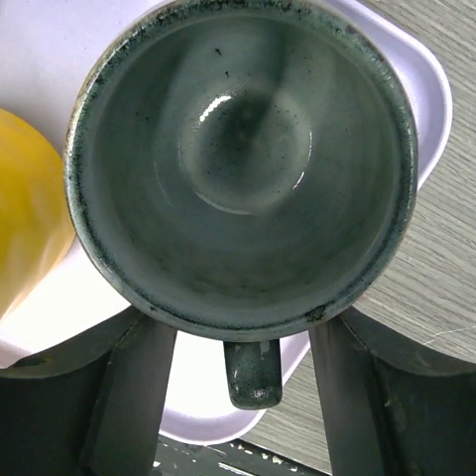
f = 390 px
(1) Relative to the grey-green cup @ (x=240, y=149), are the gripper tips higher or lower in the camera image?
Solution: The gripper tips are lower in the camera image.
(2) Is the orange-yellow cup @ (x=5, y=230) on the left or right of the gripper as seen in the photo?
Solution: Looks like left.
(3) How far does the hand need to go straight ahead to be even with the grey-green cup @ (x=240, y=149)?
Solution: Around 2.8 cm forward.
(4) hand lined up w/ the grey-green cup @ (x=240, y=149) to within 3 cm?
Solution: nope
